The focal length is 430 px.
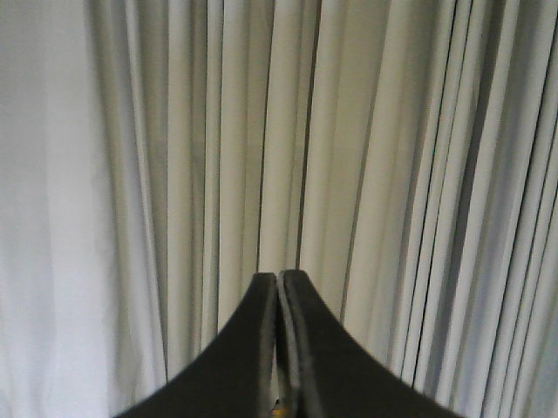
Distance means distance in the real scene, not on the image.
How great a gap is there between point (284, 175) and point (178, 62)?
375mm

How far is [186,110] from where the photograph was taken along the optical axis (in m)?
1.049

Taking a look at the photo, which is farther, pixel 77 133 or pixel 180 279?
pixel 180 279

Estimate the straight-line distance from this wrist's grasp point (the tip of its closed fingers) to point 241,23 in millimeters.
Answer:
960

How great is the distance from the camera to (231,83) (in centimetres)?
101.5

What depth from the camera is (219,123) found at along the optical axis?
1.065 meters

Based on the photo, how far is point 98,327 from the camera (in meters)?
1.076

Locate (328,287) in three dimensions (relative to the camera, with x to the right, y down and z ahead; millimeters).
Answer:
(140, 262, 1221)

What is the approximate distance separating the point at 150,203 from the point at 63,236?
21.5 cm

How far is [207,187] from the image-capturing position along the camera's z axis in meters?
1.098

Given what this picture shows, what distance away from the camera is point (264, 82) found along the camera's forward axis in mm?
1065

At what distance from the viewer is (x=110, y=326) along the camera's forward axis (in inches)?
43.06

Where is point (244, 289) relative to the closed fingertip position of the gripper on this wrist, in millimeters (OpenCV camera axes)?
(-97, 237, 1100)

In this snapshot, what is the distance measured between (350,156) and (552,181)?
0.496 meters

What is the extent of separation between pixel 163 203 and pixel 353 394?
1.127 meters

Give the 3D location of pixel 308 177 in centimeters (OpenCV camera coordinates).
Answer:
(7.6, -4.7, 110.8)

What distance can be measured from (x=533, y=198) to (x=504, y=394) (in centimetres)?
57.9

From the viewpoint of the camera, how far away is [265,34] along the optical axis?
1.028 meters

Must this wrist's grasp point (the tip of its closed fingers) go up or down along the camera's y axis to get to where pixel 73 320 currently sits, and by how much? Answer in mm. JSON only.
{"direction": "down", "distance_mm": 281}

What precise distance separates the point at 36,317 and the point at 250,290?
1.157 metres

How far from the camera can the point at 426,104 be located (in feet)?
3.533

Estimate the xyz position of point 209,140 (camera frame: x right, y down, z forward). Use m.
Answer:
(-0.173, -0.138, 1.076)

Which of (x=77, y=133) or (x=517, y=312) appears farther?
(x=517, y=312)

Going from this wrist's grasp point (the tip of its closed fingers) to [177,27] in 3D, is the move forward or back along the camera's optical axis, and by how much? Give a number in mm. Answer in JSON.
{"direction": "forward", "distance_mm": 856}
